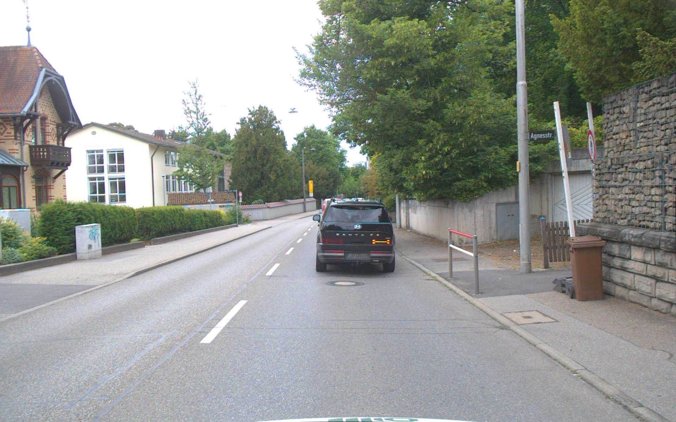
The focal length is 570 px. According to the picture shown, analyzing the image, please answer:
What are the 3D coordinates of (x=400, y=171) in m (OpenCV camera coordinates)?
(2.07, -1.24, 20.70)

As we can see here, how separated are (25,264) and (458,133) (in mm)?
13515

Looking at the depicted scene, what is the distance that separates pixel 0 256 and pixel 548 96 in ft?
65.2

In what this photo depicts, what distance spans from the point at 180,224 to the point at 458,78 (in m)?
18.5

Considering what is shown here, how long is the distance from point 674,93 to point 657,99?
30 cm

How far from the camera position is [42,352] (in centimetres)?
658

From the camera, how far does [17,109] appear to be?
31098mm

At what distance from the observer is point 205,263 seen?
56.3 feet

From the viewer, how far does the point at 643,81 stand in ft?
27.9

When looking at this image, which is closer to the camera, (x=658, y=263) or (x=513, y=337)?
(x=513, y=337)

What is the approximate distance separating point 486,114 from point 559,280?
945cm

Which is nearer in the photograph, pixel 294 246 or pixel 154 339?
pixel 154 339

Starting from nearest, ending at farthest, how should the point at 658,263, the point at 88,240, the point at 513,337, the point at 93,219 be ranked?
the point at 513,337 < the point at 658,263 < the point at 88,240 < the point at 93,219

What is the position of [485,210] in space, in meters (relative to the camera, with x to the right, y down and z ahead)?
(4.77, 0.10, 19.07)

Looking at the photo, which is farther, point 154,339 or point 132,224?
point 132,224

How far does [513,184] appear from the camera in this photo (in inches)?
777

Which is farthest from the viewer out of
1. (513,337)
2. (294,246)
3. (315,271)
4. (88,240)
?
(294,246)

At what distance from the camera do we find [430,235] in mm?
24732

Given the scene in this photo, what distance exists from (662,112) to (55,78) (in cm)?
3459

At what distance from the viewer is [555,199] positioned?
20.4m

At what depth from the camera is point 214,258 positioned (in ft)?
63.0

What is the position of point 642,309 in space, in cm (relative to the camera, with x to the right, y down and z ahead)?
(402, 131, 765)

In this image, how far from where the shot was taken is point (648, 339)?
6.24 meters
